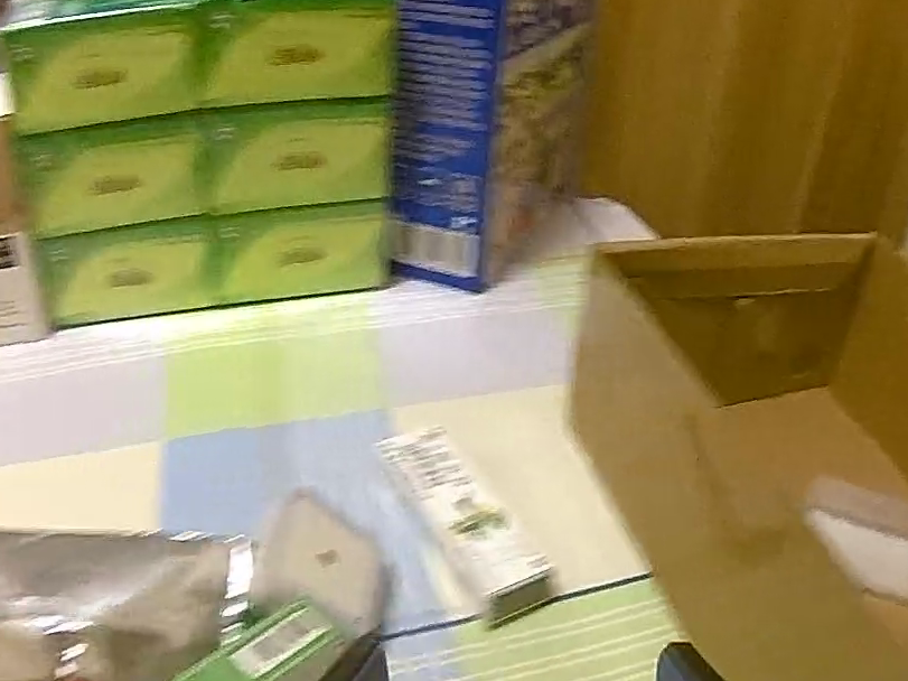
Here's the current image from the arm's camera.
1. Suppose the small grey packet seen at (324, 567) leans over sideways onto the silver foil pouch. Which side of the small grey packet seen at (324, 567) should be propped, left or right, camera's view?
left
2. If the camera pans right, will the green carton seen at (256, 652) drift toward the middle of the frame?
no
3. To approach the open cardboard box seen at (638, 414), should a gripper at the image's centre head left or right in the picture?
right
